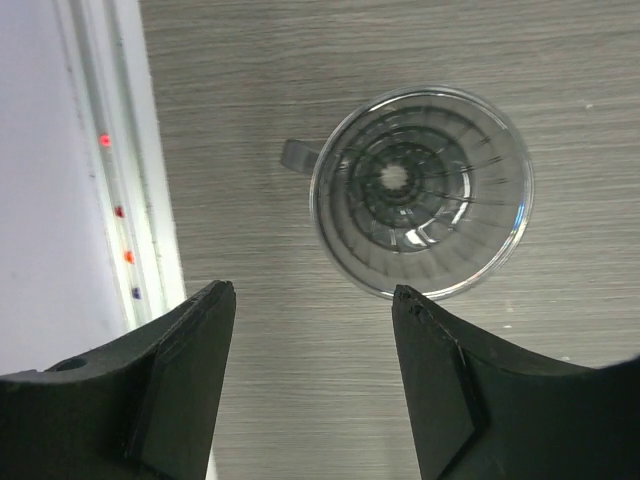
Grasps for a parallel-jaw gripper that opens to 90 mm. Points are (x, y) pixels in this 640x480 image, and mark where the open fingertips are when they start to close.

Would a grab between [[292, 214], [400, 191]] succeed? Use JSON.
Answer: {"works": true}

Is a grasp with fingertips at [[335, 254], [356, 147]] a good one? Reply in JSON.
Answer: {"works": false, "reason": "too_narrow"}

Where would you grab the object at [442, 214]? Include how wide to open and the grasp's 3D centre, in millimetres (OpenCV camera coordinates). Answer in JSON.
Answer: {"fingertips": [[402, 173], [405, 78]], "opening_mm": 49, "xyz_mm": [44, -61, 209]}

